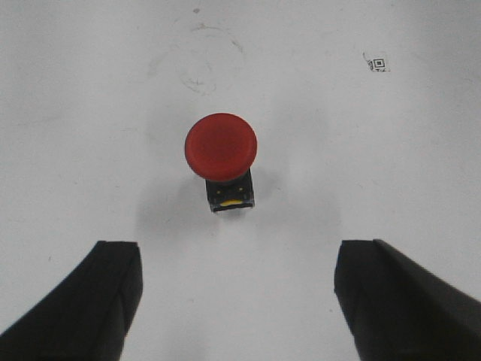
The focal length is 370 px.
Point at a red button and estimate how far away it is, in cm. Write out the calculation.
Location: (221, 142)
Edges: (185, 147), (256, 147)
Apparent size = 256 - 185 = 71 px
Real size ≈ 3.7 cm
Distance = focal length * real size / apparent size = 370 * 3.7 / 71 = 19.3 cm
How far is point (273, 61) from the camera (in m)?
0.295
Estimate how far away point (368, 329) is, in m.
0.088
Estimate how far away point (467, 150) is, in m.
0.270
